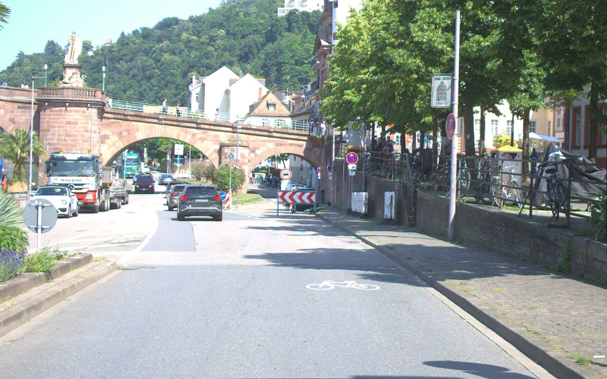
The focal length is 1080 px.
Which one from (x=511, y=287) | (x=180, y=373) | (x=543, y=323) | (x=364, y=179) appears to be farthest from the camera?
(x=364, y=179)

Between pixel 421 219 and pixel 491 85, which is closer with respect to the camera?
pixel 491 85

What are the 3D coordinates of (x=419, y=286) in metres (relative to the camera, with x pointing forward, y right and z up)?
(15.40, 1.67, -1.43)

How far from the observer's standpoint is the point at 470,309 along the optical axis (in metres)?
12.7

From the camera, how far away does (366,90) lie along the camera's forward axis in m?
45.2

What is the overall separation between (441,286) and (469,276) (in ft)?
2.57

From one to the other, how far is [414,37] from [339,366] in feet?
75.2

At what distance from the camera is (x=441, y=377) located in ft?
26.7

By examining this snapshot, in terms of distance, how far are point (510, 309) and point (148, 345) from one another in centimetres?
415

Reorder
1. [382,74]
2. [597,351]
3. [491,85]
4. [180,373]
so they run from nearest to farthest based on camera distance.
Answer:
[180,373] → [597,351] → [491,85] → [382,74]

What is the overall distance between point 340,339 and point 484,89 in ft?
65.7

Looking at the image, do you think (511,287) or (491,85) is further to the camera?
(491,85)

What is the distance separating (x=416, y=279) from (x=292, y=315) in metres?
5.26

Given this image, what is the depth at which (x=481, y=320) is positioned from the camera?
462 inches

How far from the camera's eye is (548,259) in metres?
17.7

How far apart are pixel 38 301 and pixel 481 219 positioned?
532 inches

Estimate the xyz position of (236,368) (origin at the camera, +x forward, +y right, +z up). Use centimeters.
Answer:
(843, -50, -142)

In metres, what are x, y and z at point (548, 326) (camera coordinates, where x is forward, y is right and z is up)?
(10.30, 2.34, -1.33)

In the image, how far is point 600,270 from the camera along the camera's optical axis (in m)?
14.8

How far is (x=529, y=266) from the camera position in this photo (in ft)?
58.0

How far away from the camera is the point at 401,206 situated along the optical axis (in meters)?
35.8

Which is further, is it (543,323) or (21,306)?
(21,306)

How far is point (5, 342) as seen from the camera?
32.4 ft
